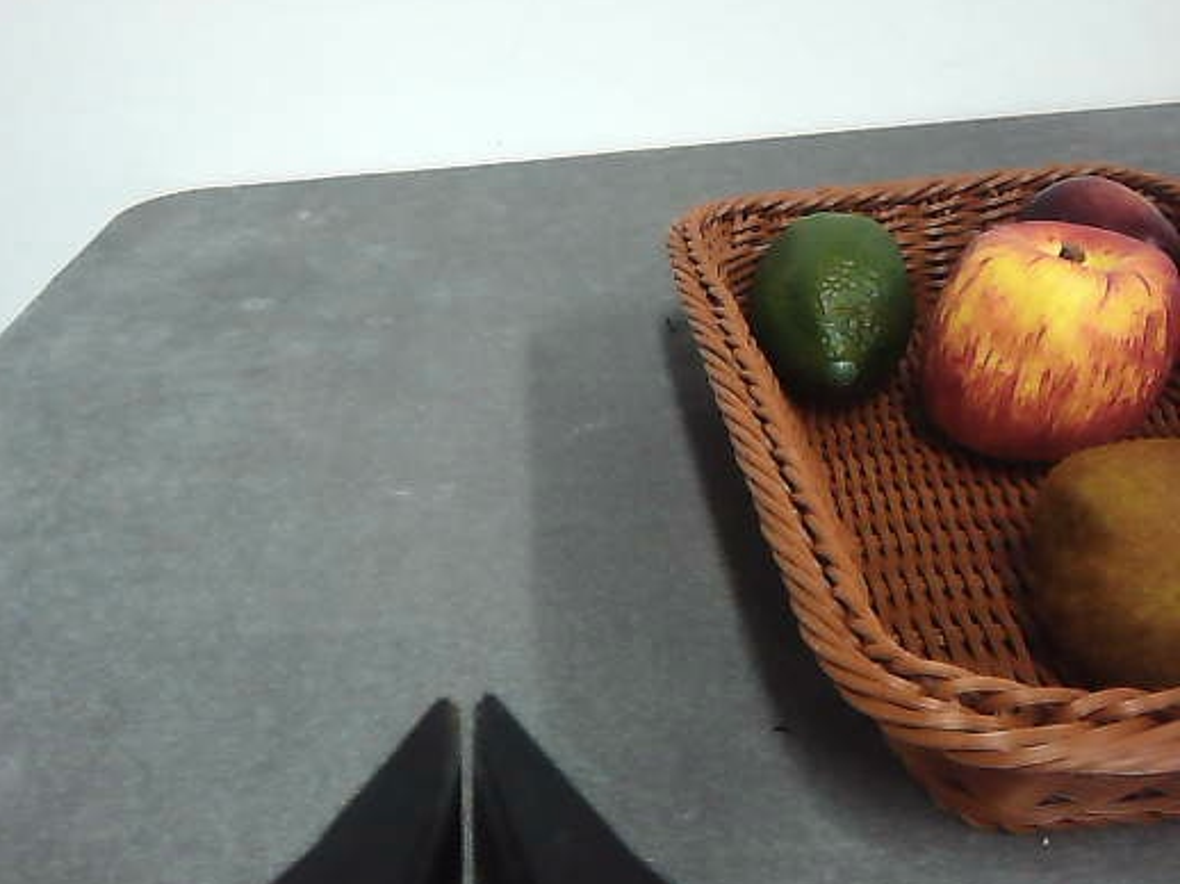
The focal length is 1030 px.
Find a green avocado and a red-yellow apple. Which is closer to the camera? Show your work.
Green avocado: pixel (837, 299), depth ≈ 34.8 cm
Red-yellow apple: pixel (1049, 340), depth ≈ 29.6 cm
Compare the depths: 29.6 < 34.8
Closer: red-yellow apple
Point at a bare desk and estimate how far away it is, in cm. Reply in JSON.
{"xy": [181, 525], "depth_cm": 36.9}
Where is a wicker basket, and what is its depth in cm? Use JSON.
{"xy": [862, 618], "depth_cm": 21.0}
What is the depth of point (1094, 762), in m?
0.183
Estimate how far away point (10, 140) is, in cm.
70.2
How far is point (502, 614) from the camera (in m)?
0.314
